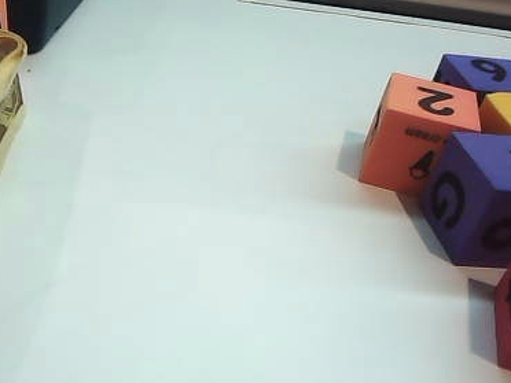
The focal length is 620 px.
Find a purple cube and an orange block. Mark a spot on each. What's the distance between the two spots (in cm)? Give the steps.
Purple cube: pixel (492, 186), depth ~ 29.8 cm
Orange block: pixel (419, 113), depth ~ 34.2 cm
Offset across the image ~ 4.4 cm
Depth offset = 34.2 - 29.8 = 4.4 cm
Total distance = sqrt(offset across the image**2 + depth offset**2) = sqrt(4.4**2 + 4.4**2) = 6.2 cm
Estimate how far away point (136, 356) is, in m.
0.255
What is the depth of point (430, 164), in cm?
35.4
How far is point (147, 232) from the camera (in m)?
0.316
